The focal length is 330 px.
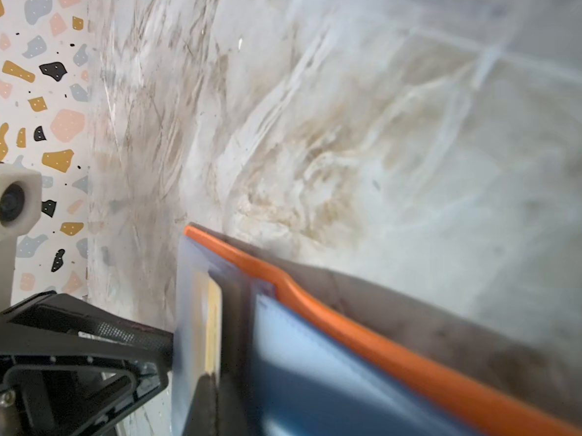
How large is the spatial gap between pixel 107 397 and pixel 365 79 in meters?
0.159

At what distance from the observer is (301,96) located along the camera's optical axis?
0.301 ft

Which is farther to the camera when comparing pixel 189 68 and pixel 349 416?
pixel 189 68

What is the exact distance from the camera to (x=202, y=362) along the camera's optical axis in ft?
0.374

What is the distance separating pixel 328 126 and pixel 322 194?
0.016 metres

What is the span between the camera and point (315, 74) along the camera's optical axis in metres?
0.088

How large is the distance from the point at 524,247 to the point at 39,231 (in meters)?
0.688

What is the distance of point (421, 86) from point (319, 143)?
2.7 centimetres

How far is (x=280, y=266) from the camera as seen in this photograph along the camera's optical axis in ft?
0.332

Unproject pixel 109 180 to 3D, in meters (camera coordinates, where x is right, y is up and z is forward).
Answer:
(-0.201, 0.039, 0.332)

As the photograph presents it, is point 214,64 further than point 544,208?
Yes

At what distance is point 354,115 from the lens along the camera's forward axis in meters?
0.079

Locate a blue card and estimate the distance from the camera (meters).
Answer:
[313, 395], 0.080 meters

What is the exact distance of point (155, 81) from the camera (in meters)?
0.195

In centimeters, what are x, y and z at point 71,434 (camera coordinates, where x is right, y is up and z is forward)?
(-9.3, -8.7, 12.7)

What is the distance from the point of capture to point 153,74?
197 mm

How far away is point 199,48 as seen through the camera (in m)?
0.143

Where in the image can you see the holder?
[415, 370]
